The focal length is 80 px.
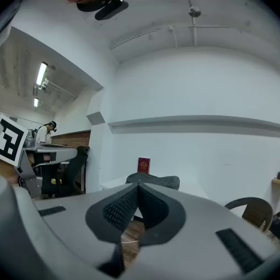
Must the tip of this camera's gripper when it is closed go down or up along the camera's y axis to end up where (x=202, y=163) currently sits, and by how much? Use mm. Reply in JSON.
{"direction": "down", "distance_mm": 208}

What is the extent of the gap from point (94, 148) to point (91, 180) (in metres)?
0.567

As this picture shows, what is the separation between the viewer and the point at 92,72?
1.052m

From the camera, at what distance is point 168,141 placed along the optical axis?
100.8cm

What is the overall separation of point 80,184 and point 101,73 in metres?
2.397

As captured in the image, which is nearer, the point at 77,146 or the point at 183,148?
the point at 183,148

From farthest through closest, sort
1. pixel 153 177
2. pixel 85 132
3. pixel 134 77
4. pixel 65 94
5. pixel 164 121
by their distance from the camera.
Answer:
pixel 65 94 > pixel 85 132 > pixel 134 77 > pixel 164 121 > pixel 153 177

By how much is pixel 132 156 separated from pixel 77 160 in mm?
905

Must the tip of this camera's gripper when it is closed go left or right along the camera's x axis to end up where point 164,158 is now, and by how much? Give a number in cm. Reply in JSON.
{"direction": "right", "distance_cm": 32.0}

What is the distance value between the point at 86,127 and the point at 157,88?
63.80 inches

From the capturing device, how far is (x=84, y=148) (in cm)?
124.8

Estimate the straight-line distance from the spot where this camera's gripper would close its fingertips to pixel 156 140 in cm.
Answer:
99.6

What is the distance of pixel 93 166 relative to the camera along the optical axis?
1227mm

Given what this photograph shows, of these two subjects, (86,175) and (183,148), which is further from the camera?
(86,175)

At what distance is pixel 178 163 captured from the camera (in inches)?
35.99

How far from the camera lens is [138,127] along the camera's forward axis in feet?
3.996

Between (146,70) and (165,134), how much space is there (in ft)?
3.770

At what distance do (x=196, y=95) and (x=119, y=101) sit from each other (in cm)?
111.5

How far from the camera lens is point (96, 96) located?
1.303 m

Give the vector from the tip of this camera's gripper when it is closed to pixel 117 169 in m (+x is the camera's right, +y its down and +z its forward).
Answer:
(-0.342, 0.421, 1.139)

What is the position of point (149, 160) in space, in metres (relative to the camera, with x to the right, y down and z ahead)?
(0.123, 0.257, 1.039)

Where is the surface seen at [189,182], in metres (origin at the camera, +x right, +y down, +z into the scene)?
(0.552, 0.463, 0.771)

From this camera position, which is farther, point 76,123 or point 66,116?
point 66,116

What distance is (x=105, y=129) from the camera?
1260 mm

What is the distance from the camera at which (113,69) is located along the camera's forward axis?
57.69 inches

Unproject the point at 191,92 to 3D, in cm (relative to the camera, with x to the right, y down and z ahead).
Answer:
(63.0, -57.6, 83.7)

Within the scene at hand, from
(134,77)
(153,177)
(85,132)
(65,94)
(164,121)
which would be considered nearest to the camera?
(153,177)
